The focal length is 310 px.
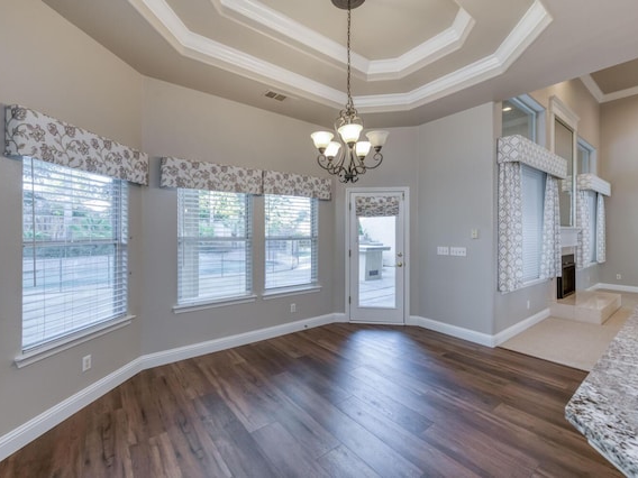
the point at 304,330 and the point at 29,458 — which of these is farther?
the point at 304,330

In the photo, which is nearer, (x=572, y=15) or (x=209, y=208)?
(x=572, y=15)

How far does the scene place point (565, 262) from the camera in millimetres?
5840

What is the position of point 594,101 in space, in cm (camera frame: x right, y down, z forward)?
(625, -313, 720)

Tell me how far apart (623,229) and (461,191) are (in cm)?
590

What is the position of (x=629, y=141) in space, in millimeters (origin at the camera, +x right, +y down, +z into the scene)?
(6957, -2183, 7132)

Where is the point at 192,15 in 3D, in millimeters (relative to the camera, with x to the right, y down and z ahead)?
(-1056, -1866, 2546)

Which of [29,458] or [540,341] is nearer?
[29,458]

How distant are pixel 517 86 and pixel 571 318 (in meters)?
3.77

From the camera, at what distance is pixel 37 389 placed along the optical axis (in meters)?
2.19

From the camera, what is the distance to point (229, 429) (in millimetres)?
2270

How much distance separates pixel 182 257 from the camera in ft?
11.2

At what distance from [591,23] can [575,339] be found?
3635mm

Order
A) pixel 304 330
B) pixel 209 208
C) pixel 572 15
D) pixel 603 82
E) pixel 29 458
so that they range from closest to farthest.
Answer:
pixel 29 458 → pixel 572 15 → pixel 209 208 → pixel 304 330 → pixel 603 82

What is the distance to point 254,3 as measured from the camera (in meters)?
2.63

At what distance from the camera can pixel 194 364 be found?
3.31 metres

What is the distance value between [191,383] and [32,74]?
2.78 metres

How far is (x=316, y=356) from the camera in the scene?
357cm

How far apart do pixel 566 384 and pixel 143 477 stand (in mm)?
3565

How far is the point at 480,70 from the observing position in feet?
10.8

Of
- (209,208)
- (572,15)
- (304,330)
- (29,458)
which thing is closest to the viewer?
(29,458)

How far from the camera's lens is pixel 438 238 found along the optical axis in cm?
450

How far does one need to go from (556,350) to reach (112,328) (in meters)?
4.83
